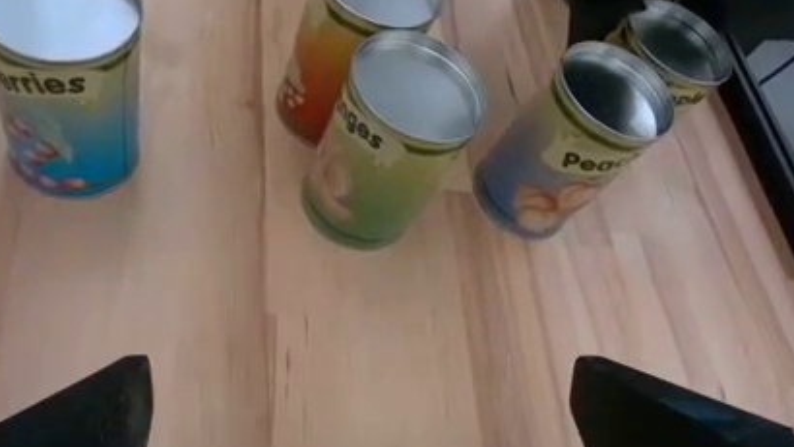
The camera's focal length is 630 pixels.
Operator: Hey, how wide's the newly set can at (409, 109) in cm? No need to be exact.
Robot: It measures about 6 cm.
Operator: The newly set can at (409, 109), length end to end in cm? No need to be exact.
Robot: It comes to about 11 cm.
